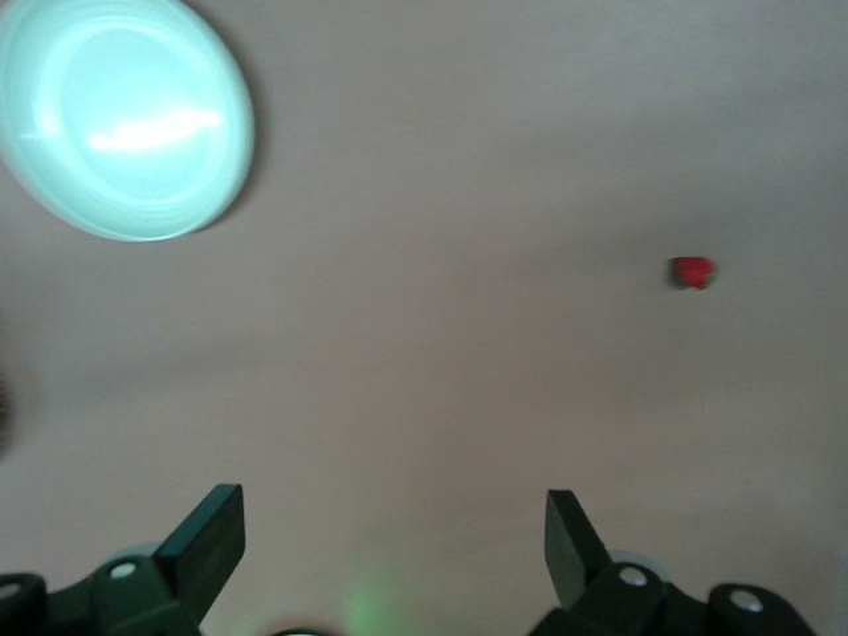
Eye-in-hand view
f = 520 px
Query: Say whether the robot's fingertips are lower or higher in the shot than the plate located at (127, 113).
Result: lower
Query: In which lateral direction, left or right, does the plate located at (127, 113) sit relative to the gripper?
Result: left
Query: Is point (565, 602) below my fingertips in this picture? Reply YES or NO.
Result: YES
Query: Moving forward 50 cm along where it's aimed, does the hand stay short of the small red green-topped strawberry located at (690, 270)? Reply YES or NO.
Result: NO
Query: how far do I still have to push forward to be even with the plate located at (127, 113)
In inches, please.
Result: 11.1 in
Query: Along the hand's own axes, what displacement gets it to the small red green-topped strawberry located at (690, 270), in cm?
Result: 25.9 cm right, 8.4 cm up, 33.0 cm forward
